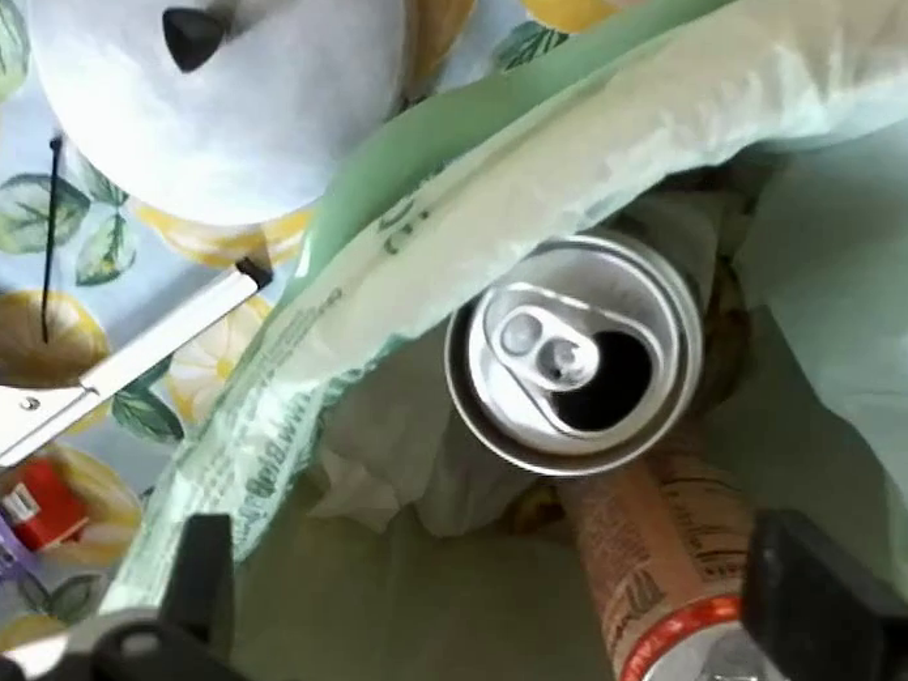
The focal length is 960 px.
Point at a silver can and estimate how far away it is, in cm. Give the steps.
Position in the image: (578, 337)
Endpoints: (449, 331), (702, 361)
Size in pixels = √((702 - 449)² + (361 - 331)²) = 255 px
Actual size ≈ 5.4 cm
Distance from the camera = focal length × actual size / size in pixels = 960 × 5.4 / 255 = 20.3 cm
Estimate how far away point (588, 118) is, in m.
0.192
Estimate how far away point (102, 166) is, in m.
0.395
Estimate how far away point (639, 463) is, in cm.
29.3
